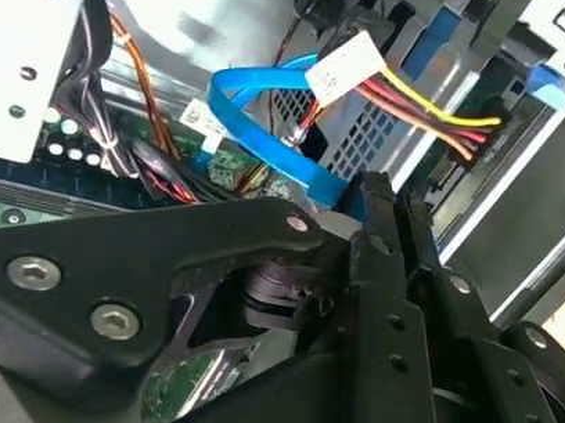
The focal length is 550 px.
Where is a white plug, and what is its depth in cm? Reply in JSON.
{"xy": [353, 58], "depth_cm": 17.2}
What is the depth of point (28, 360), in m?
0.065
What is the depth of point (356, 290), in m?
0.096
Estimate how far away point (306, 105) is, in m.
0.259
